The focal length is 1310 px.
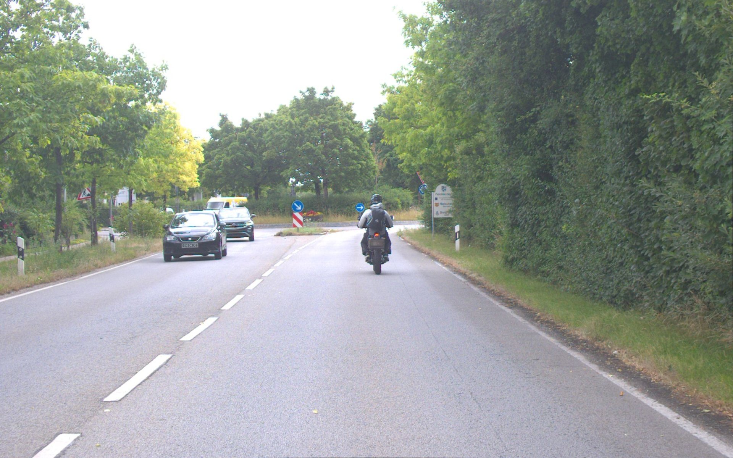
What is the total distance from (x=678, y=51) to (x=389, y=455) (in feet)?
27.2

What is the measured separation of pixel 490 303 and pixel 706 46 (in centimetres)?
866

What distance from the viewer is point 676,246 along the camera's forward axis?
14876mm

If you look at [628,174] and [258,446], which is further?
[628,174]

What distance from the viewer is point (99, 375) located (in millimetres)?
11694

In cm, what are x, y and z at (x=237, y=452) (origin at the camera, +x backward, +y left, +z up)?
(-805, 78, -139)

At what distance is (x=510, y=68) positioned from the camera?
2296 cm

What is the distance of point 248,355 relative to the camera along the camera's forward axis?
1313 centimetres

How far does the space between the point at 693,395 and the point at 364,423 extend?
2.97 m

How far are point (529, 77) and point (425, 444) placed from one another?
14.9 m

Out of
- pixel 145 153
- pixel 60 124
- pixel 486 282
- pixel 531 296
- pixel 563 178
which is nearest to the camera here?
pixel 531 296

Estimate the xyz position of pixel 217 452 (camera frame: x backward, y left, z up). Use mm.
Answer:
(-8082, 904, -1398)

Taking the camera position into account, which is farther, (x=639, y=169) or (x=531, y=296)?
(x=531, y=296)

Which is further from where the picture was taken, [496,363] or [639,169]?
[639,169]

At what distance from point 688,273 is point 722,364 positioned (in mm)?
3567

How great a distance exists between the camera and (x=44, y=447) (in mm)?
8045

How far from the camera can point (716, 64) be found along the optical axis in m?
12.3

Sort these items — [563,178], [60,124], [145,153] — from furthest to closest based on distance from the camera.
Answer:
[145,153], [60,124], [563,178]

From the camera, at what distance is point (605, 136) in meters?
19.0

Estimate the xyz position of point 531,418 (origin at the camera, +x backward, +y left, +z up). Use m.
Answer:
(-9.45, -1.21, -1.40)

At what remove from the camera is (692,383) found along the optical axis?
36.2 ft

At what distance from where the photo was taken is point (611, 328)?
15.1 meters

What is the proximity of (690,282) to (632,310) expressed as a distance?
335 centimetres
